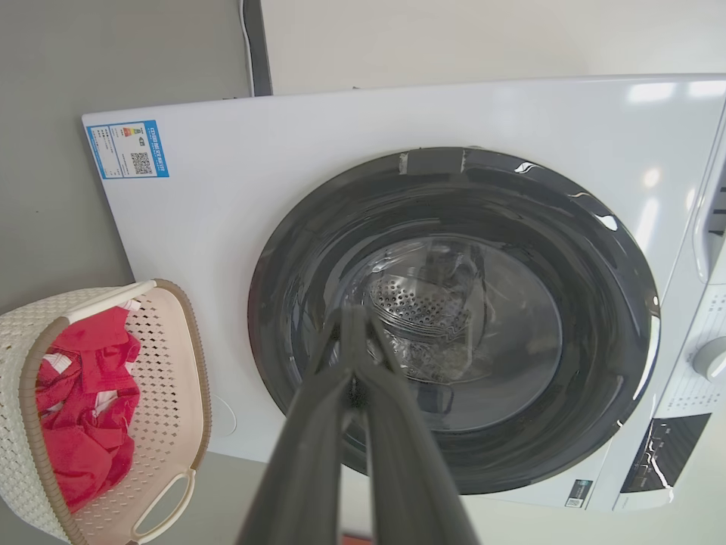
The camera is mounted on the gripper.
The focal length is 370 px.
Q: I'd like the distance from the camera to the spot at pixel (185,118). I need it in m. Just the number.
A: 0.439
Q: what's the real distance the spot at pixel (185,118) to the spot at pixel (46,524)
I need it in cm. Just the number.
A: 45.0
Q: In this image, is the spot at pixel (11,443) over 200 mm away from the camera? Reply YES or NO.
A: YES.
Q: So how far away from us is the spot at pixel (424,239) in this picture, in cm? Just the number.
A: 46.4
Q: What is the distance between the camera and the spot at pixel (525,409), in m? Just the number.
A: 0.488
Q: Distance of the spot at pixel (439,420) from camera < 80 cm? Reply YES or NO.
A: YES.
